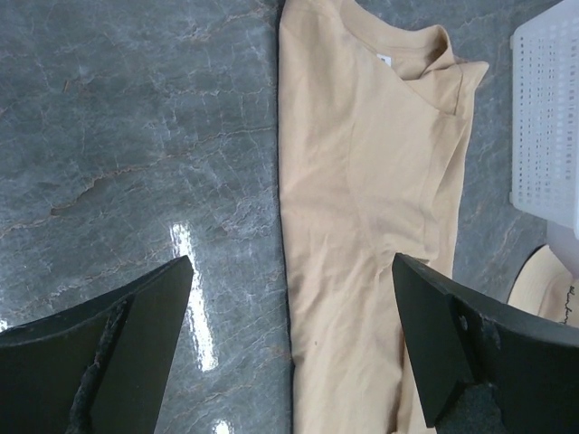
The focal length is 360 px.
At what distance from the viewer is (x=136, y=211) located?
0.803 feet

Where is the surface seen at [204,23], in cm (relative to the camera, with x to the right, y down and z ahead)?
(-6.6, -14.3, 25.8)

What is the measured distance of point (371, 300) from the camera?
0.387 metres

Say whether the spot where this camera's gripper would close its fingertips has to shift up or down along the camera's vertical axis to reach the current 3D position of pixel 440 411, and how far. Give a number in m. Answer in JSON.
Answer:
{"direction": "down", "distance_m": 0.037}

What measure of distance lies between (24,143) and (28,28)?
0.065 metres

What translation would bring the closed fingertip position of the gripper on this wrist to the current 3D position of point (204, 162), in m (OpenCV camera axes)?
(-0.067, -0.061, 0.120)

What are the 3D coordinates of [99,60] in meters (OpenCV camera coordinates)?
(-0.123, -0.100, 0.222)

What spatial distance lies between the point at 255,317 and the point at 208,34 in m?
0.231

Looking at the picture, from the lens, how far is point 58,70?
0.210 meters

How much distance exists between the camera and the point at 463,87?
1.355ft

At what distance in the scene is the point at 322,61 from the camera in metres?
0.304

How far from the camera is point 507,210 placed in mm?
580

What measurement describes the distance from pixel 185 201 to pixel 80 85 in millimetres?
98

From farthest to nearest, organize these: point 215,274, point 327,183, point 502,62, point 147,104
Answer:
1. point 502,62
2. point 327,183
3. point 215,274
4. point 147,104

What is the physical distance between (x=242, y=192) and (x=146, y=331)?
19.5 centimetres

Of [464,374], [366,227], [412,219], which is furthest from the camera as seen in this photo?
[412,219]

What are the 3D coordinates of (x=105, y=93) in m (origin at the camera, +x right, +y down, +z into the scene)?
(-0.121, -0.080, 0.226)

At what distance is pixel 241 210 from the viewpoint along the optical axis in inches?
11.50

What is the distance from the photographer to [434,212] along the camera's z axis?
0.435 meters

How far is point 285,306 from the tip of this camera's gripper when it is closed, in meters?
0.193

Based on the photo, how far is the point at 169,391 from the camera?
0.897 ft

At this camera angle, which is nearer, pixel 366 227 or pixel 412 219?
pixel 366 227

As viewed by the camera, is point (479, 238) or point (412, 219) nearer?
point (412, 219)

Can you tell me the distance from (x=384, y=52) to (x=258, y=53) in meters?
0.142

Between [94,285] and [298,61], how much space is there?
23.1 centimetres

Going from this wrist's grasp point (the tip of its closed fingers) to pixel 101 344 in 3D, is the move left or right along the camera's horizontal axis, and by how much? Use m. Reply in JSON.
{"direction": "left", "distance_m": 0.042}

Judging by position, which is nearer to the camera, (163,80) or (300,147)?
(163,80)
